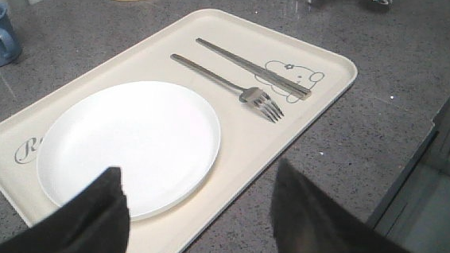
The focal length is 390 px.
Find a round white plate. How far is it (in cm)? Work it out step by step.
Location: (152, 129)
Endpoints: (47, 131), (212, 163)
Apparent size = √((212 - 47)² + (163 - 131)²) = 168 px
Actual size ≈ 18.1 cm
Distance from the camera = focal length · actual size / apparent size = 390 · 18.1 / 168 = 42.0 cm
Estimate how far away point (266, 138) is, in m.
0.400
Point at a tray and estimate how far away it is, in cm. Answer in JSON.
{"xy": [5, 150], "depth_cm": 42.8}
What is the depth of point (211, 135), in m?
0.402
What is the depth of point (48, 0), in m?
0.716
